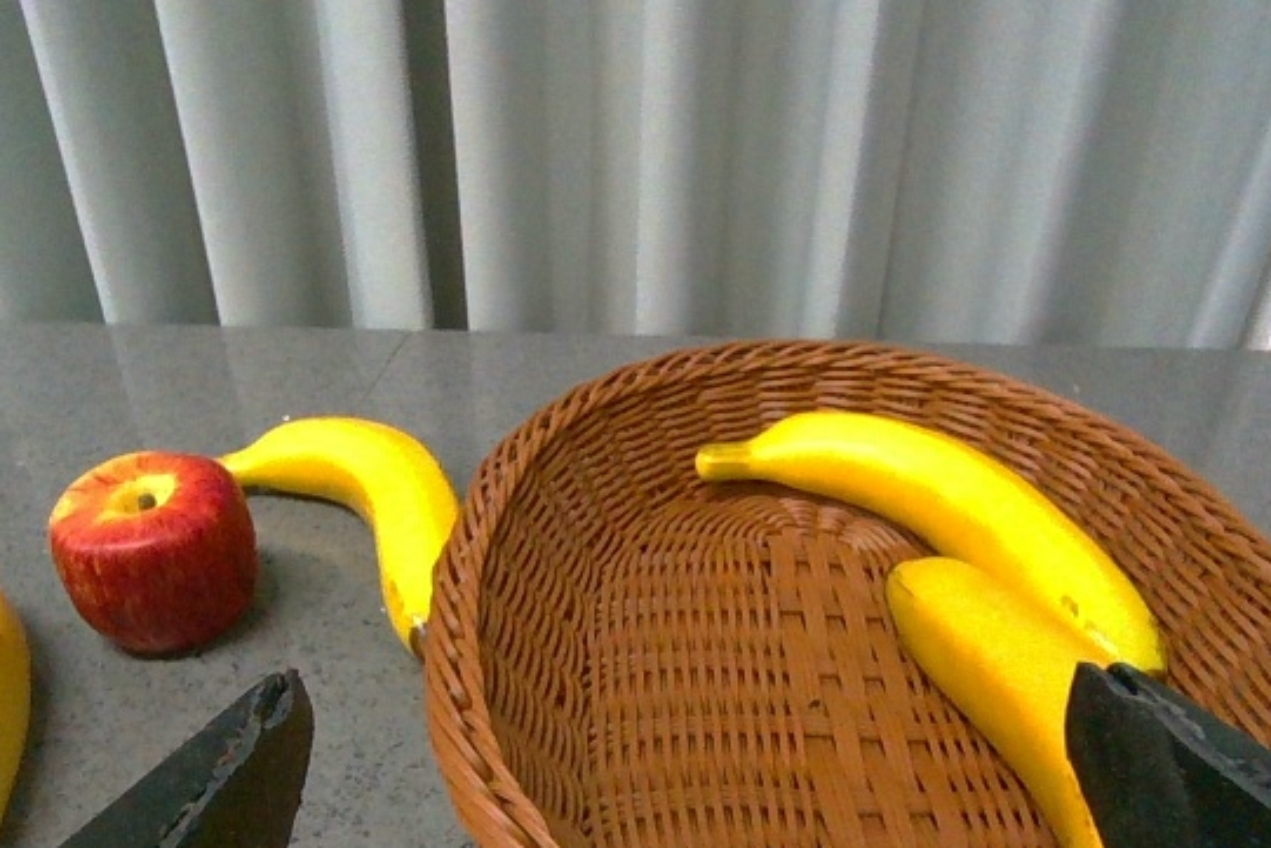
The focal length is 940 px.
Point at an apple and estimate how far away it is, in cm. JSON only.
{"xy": [151, 529], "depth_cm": 32.5}
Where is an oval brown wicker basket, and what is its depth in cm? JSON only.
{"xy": [757, 832], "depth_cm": 26.3}
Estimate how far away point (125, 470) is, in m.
0.352
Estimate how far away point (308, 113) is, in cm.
62.0
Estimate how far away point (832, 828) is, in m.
0.265
